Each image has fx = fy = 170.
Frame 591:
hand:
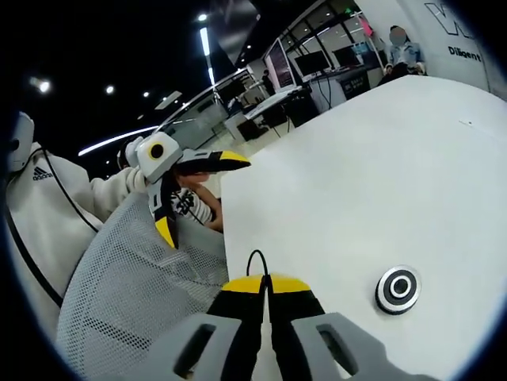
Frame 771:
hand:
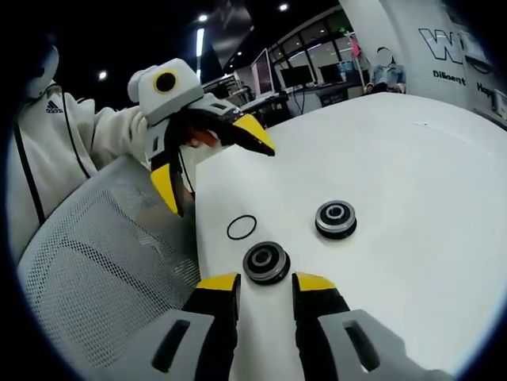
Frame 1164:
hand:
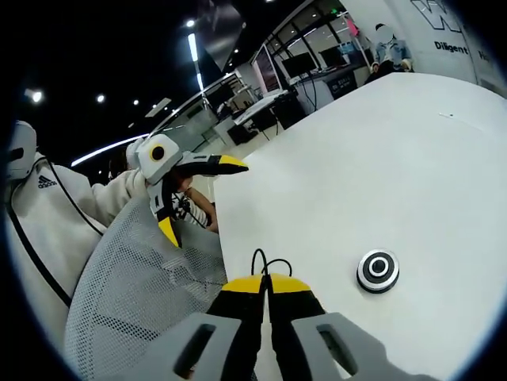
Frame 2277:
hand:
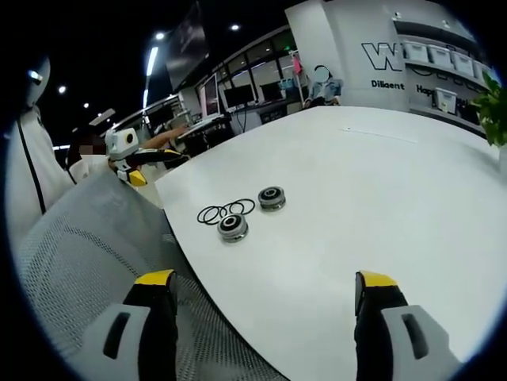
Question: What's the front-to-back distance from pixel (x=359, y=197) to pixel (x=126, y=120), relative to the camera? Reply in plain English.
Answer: The offset in depth of pixel (x=126, y=120) relative to pixel (x=359, y=197) is 3.57 m.

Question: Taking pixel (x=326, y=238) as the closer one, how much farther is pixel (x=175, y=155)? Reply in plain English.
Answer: The depth gap between pixel (x=326, y=238) and the farther pixel (x=175, y=155) is 0.19 m.

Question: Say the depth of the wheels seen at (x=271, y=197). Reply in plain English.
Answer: Relative to the camera, the wheels seen at (x=271, y=197) sit at a depth of 0.25 m.

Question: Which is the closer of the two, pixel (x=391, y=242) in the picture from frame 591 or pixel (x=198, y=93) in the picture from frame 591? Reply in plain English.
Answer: Looking at pixel (x=391, y=242) in the picture from frame 591 and pixel (x=198, y=93) in the picture from frame 591, the camera sits closer to pixel (x=391, y=242) in the picture from frame 591.

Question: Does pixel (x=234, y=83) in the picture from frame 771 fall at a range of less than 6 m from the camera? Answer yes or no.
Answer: yes

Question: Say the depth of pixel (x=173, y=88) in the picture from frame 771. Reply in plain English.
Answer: The depth at pixel (x=173, y=88) in the picture from frame 771 is 0.14 m.

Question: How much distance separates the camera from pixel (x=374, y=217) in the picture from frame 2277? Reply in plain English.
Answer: The camera sees pixel (x=374, y=217) in the picture from frame 2277 at a depth of 0.18 m.

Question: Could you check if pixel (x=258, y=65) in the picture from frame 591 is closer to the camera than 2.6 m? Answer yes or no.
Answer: no

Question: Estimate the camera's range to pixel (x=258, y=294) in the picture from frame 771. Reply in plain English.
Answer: Along the camera's viewing axis, pixel (x=258, y=294) in the picture from frame 771 is 0.13 m out.

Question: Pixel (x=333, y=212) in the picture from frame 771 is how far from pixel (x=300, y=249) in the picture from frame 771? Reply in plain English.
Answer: Measured in 3D, the distance from pixel (x=300, y=249) in the picture from frame 771 to pixel (x=333, y=212) in the picture from frame 771 is 0.05 m.

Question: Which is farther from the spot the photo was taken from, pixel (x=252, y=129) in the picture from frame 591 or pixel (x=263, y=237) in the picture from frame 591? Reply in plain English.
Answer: Checking pixel (x=252, y=129) in the picture from frame 591 against pixel (x=263, y=237) in the picture from frame 591, the farther from the camera turns out to be pixel (x=252, y=129) in the picture from frame 591.

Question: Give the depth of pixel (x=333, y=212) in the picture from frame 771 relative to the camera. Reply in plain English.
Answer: Seen from the camera, pixel (x=333, y=212) in the picture from frame 771 lies at a depth of 0.16 m.

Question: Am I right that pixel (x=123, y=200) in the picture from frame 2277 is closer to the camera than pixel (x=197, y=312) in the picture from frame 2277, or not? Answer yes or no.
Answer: no

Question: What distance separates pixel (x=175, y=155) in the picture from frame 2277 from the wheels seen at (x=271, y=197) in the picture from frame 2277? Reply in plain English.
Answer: The distance separating pixel (x=175, y=155) in the picture from frame 2277 and the wheels seen at (x=271, y=197) in the picture from frame 2277 is roughly 0.28 m.

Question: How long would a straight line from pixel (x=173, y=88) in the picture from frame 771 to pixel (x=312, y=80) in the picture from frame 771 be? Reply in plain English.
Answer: The straight-line distance between pixel (x=173, y=88) in the picture from frame 771 and pixel (x=312, y=80) in the picture from frame 771 is 2.98 m.

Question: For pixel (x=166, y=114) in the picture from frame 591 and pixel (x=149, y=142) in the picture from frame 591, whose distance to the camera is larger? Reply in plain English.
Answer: Between pixel (x=166, y=114) in the picture from frame 591 and pixel (x=149, y=142) in the picture from frame 591, the one lying at greater depth is pixel (x=166, y=114) in the picture from frame 591.

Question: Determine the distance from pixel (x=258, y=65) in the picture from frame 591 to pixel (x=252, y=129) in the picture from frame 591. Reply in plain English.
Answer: The distance from pixel (x=258, y=65) in the picture from frame 591 to pixel (x=252, y=129) in the picture from frame 591 is 2.71 m.

